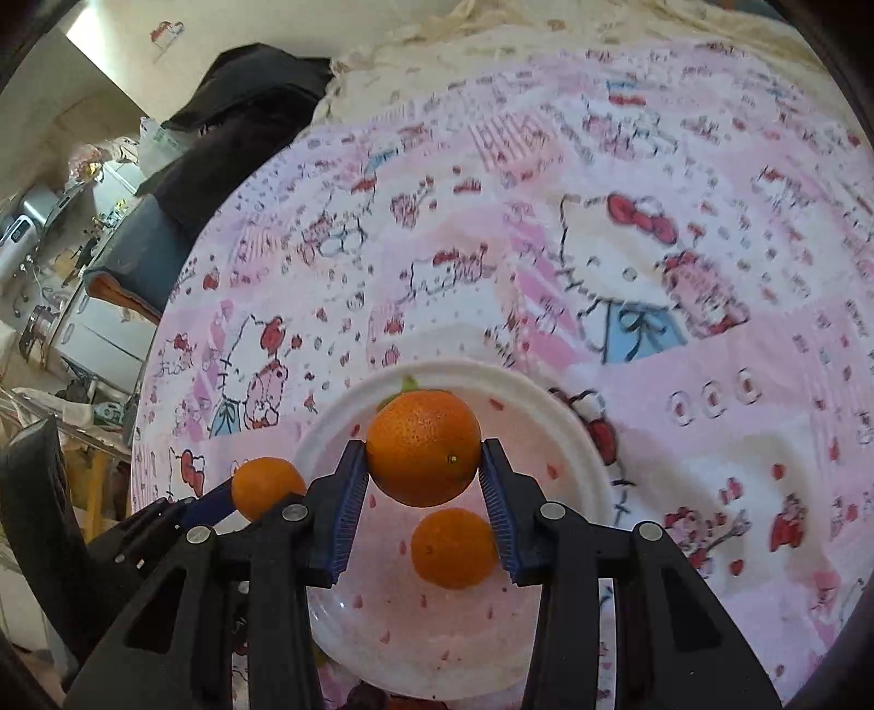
Operator: Is the orange fruit at column 423, row 442's width bigger than 1.9 inches? Answer yes or no.
Robot: no
Operator: Estimate, in the real 3D scene, the distance from the orange fruit at column 423, row 442 to the plate at column 420, row 639. Report lengths in inches.
Robot: 5.4 inches
Operator: camera to the orange fruit at column 423, row 442 distance pls
Report lengths in inches.
Robot: 4.1 inches
